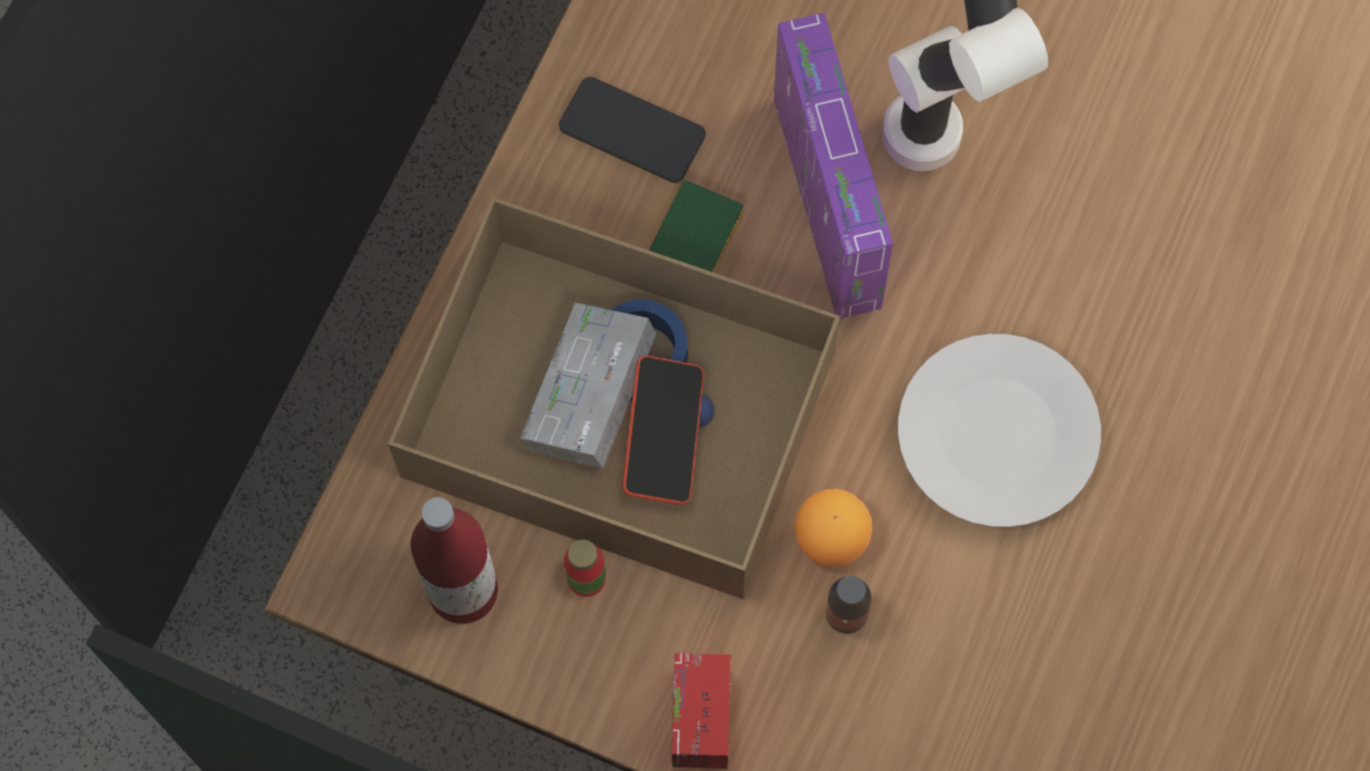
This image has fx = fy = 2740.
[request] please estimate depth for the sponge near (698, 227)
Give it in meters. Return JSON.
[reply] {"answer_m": 3.06}
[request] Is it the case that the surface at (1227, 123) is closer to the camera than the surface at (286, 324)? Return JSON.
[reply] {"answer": true}
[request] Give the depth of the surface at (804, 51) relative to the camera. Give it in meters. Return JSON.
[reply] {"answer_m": 2.94}
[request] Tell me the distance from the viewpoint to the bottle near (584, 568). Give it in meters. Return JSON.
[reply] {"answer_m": 2.87}
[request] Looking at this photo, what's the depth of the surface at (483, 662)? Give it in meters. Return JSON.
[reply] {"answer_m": 2.93}
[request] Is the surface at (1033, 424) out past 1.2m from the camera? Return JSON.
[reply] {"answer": true}
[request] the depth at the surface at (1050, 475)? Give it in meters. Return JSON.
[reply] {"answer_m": 2.99}
